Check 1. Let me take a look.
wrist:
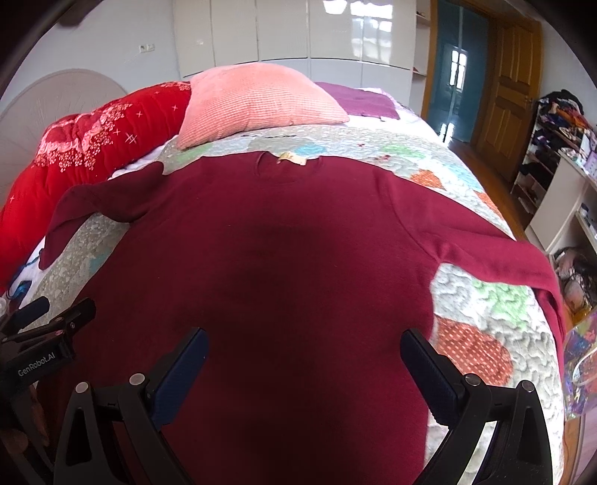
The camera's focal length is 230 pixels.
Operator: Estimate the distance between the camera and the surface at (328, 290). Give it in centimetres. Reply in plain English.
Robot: Maybe 18.7 centimetres.
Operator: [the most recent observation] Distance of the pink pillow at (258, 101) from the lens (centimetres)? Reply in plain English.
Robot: Looks like 41.9 centimetres.
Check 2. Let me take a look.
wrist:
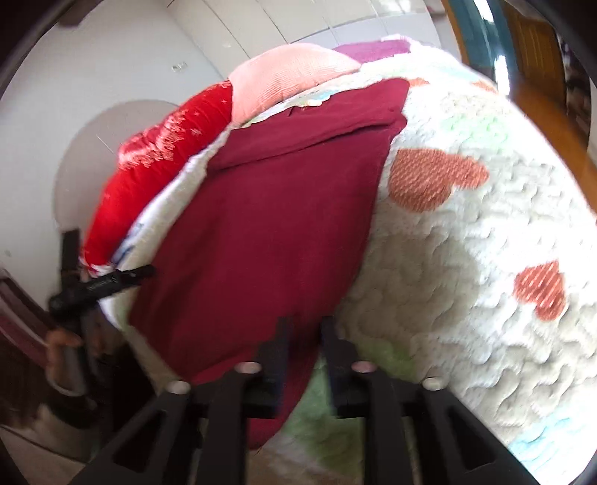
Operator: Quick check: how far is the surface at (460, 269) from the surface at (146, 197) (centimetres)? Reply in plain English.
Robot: 77.7 centimetres or so.
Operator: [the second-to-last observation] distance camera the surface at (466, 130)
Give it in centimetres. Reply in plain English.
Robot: It's 207.1 centimetres away.
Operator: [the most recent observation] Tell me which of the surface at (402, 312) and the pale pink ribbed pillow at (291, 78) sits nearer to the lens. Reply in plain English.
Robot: The surface at (402, 312) sits closer.
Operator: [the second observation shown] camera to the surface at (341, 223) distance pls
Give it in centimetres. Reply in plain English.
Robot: 16.9 centimetres from the camera.
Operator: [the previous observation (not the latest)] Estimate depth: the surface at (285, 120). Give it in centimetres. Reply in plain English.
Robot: It's 47.6 centimetres away.
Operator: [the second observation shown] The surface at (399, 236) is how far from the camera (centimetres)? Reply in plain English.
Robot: I'd say 15.2 centimetres.
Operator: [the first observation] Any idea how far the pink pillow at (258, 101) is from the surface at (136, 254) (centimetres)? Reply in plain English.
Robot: Around 42.0 centimetres.
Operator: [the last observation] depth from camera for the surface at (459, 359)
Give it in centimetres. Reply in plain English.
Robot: Looks like 9.3 centimetres.
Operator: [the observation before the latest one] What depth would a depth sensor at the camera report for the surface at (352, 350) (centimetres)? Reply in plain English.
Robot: Looks like 15.3 centimetres.
